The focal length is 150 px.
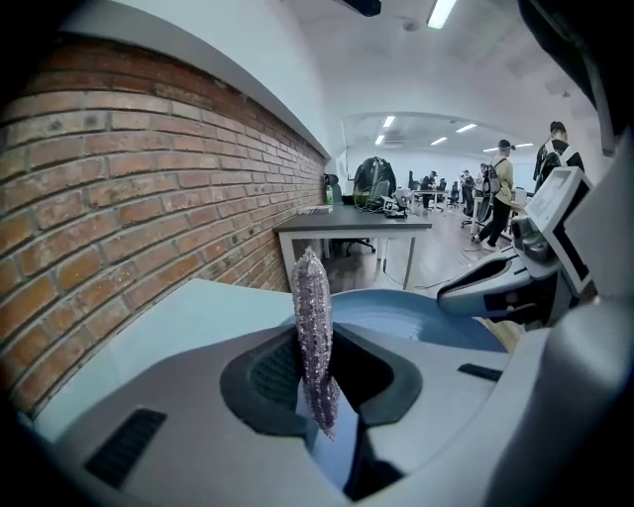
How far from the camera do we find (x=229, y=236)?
0.521 m

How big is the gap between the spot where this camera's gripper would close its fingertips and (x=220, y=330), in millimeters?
202

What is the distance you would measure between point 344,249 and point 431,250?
1476 millimetres

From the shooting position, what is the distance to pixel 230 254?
524mm

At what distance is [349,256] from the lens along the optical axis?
7.015 ft

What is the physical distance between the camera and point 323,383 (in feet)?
0.274

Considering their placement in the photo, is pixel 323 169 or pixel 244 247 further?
pixel 323 169

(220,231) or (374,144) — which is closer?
(220,231)

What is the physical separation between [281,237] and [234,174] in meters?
0.415

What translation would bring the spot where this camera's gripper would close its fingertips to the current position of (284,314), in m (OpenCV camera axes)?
(-0.058, 0.050, 0.118)

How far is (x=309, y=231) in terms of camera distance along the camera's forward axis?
791 millimetres

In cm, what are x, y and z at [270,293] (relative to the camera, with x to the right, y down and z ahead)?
(-8.8, 8.4, 28.0)

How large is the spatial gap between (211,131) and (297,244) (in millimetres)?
921

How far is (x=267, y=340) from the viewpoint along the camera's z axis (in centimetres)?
7.7

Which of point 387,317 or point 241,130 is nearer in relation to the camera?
point 387,317

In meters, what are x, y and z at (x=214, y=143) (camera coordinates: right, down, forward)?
(-0.368, -0.393, 0.410)

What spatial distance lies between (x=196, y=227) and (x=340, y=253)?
2.016 metres

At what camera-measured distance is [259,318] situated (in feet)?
0.735

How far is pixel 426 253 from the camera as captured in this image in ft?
6.631

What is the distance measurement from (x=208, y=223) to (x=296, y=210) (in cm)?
81.0

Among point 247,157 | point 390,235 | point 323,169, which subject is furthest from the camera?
point 323,169

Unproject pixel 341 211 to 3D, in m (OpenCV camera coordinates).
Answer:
(0.200, -0.311, 1.141)

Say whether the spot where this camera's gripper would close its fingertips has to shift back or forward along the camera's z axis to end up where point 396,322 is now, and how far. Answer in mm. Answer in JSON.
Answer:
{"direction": "forward", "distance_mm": 60}

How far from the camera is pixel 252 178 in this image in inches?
25.16

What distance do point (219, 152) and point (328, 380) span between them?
2.254ft

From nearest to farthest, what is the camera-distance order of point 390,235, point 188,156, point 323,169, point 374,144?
1. point 188,156
2. point 390,235
3. point 323,169
4. point 374,144

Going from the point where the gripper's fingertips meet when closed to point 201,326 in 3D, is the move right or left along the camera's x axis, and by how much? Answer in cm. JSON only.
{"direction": "left", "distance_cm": 20.7}
